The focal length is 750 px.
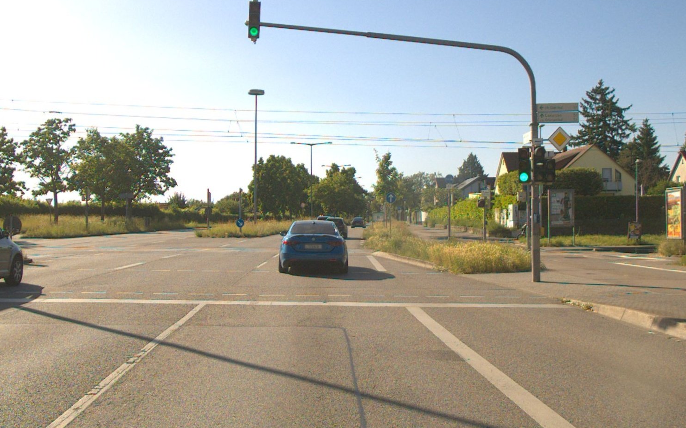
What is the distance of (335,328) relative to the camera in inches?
397

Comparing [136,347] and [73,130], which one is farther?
[73,130]

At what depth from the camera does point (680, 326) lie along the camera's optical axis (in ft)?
34.1

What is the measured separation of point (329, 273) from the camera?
19.9 metres

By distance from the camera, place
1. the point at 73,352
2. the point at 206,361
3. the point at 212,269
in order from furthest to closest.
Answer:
1. the point at 212,269
2. the point at 73,352
3. the point at 206,361

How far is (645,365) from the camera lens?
796 centimetres

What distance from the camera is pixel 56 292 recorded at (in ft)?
46.4

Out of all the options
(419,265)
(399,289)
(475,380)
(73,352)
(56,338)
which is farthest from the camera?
(419,265)

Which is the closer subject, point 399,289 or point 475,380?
point 475,380

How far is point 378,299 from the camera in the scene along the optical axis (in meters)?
14.0

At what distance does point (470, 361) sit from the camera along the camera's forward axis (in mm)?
7975

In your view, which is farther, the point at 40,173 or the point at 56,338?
the point at 40,173

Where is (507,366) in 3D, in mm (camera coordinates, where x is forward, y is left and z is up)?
(7774, -1690, -1498)

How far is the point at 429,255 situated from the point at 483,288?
829 cm

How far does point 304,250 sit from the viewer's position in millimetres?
19163

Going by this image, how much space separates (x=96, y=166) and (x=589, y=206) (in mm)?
50067

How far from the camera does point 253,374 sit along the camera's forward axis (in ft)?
23.3

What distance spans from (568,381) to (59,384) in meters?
4.64

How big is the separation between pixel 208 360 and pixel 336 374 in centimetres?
153

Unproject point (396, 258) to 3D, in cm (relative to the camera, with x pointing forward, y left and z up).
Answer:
(2748, -194, -154)

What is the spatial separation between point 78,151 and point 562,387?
76.5 metres

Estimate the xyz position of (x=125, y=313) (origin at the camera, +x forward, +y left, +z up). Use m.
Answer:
(11.40, 3.34, -1.46)

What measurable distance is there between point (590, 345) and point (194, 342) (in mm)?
4768
